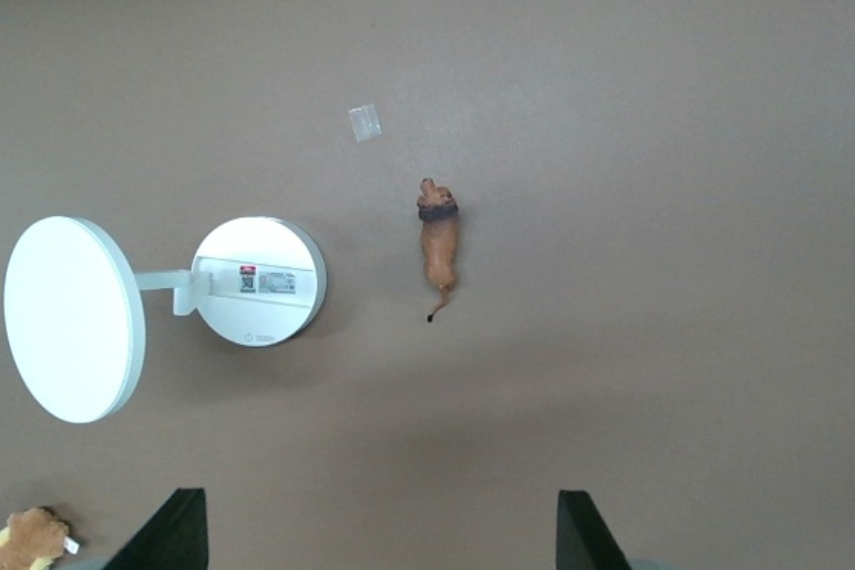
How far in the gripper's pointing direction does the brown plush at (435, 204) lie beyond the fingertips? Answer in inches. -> ~12.7 inches
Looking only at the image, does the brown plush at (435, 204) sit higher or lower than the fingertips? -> Higher
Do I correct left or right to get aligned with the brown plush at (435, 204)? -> Right
